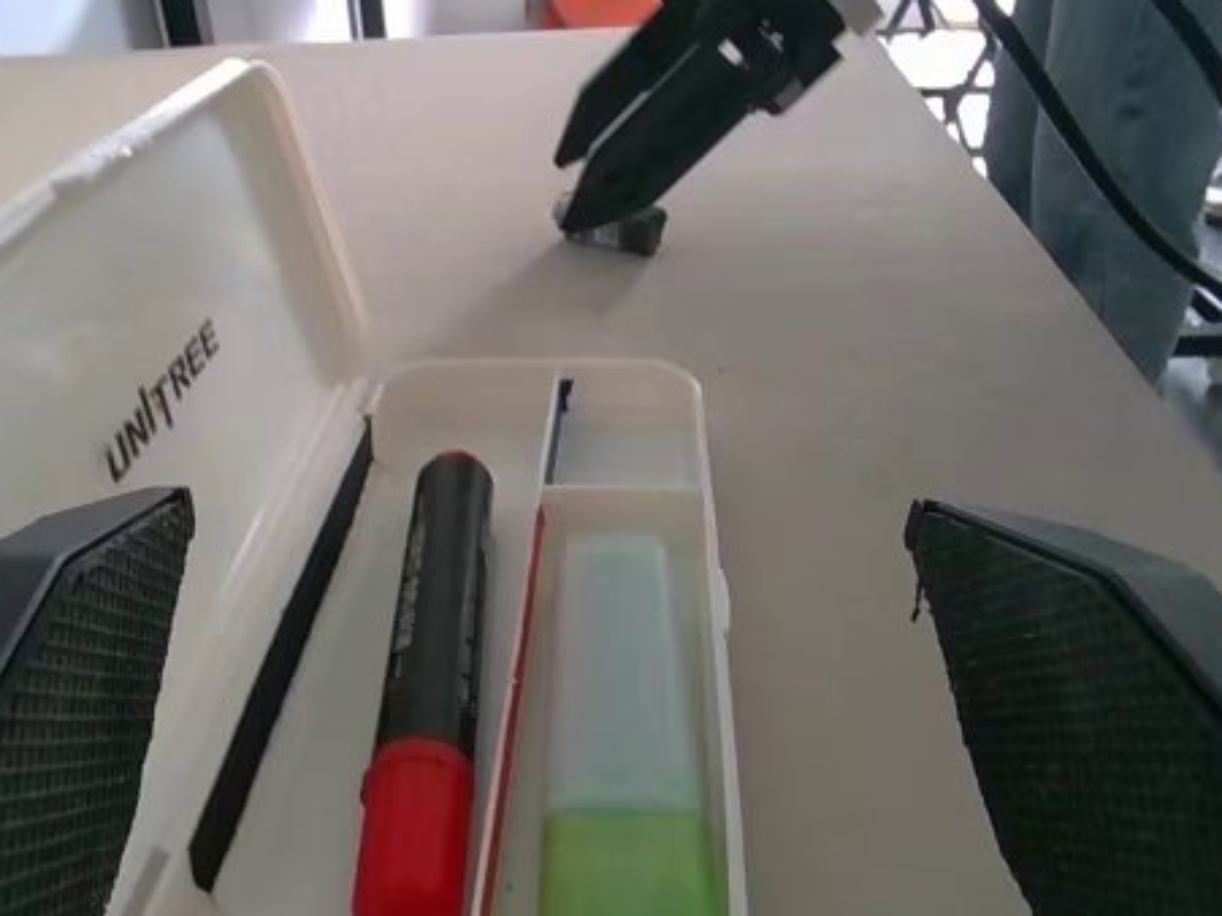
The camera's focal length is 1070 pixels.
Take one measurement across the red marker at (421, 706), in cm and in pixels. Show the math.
Physical size ≈ 1.6 cm
Opposite edges: (382, 703), (474, 712)
Apparent size = √((474 - 382)² + (712 - 703)²) = 92 px
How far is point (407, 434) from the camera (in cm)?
27.7
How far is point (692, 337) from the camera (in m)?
0.317
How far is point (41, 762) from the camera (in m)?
0.068
